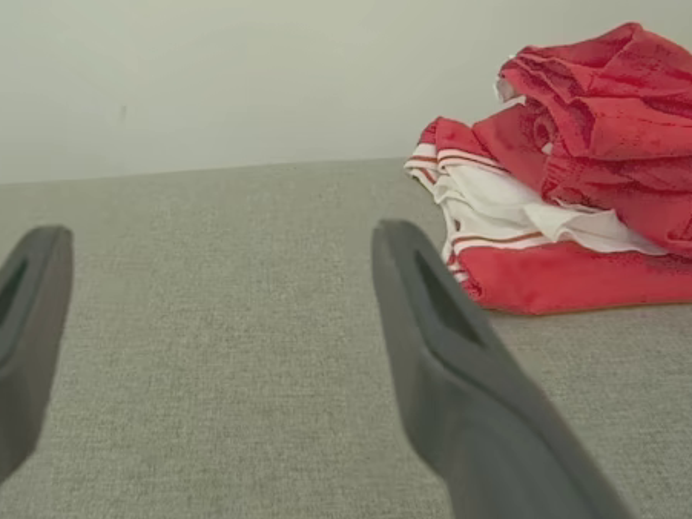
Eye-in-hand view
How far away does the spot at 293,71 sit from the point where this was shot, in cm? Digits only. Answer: 64.4
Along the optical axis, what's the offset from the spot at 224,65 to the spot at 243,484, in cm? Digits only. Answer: -38.2
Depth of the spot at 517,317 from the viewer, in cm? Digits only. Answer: 33.2
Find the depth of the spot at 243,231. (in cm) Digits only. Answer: 40.5
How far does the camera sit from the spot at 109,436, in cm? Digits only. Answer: 26.9
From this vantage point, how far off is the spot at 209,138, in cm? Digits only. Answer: 66.5
